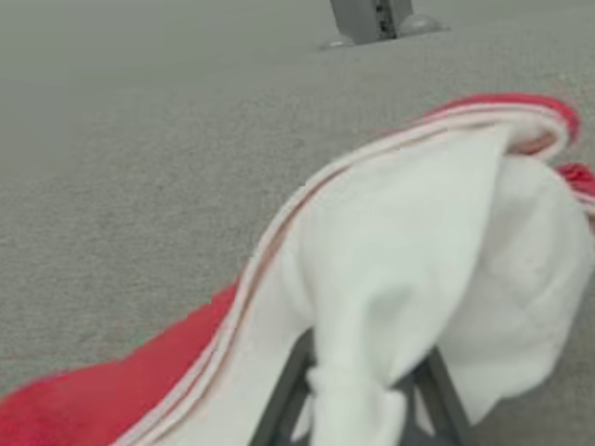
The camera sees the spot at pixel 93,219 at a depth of 278 millimetres.
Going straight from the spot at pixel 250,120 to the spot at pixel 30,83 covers 463 millimetres.
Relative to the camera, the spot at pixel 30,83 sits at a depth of 706 millimetres.
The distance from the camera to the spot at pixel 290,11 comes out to 639 millimetres.
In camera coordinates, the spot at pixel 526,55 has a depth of 298 millimetres.
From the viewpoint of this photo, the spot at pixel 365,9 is 635 millimetres away.
